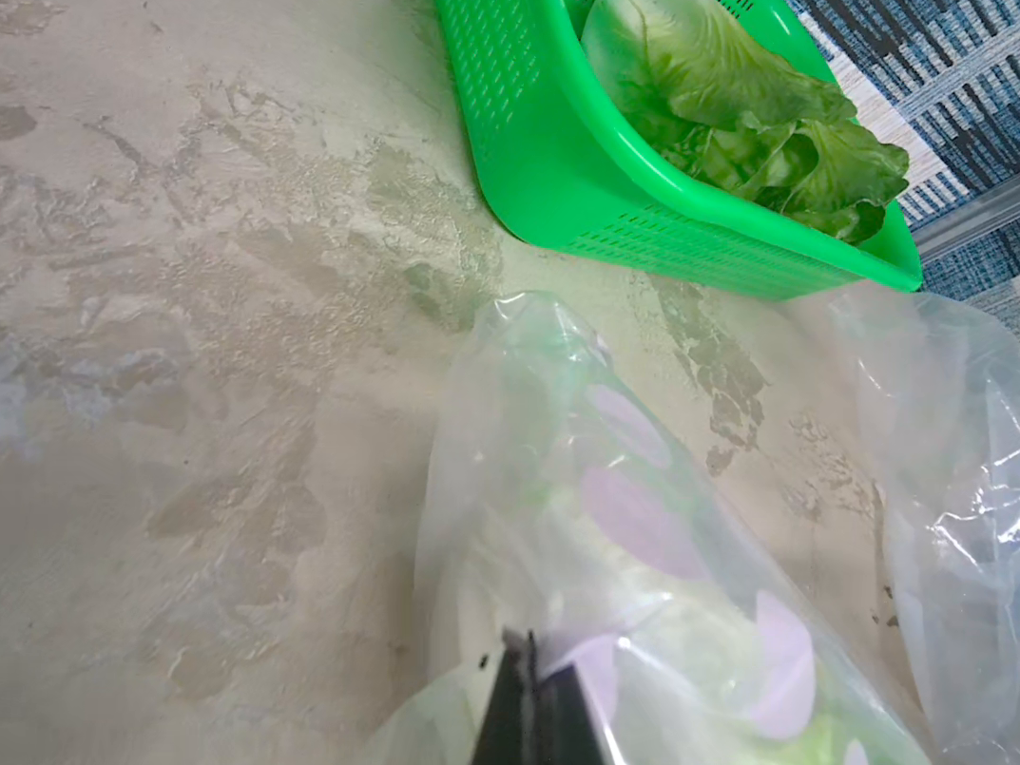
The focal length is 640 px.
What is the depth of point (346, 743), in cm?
17.4
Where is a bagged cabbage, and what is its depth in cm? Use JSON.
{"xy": [756, 127], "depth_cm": 33.8}
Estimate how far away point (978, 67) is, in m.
0.634
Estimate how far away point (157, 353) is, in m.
0.184
